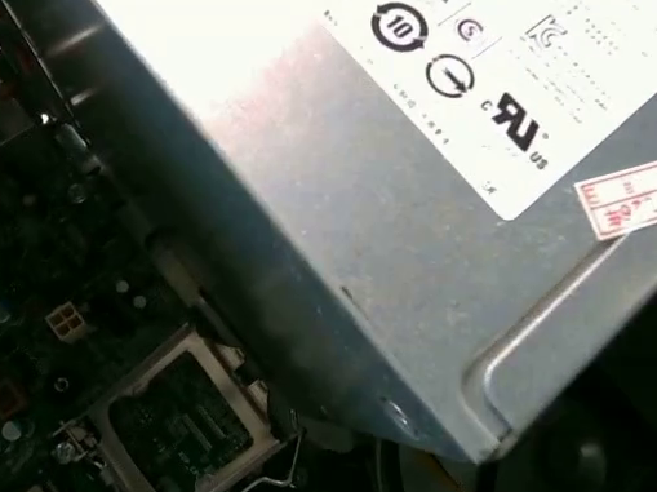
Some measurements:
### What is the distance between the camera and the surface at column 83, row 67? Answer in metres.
About 0.096 metres

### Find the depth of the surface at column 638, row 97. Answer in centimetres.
About 6.3 centimetres

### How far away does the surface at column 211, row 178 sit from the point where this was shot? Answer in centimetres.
About 6.3 centimetres

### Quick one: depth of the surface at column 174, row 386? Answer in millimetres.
About 176 millimetres

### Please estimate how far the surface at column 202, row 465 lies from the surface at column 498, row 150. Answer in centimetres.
About 15.4 centimetres

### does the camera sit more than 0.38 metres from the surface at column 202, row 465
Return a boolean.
False

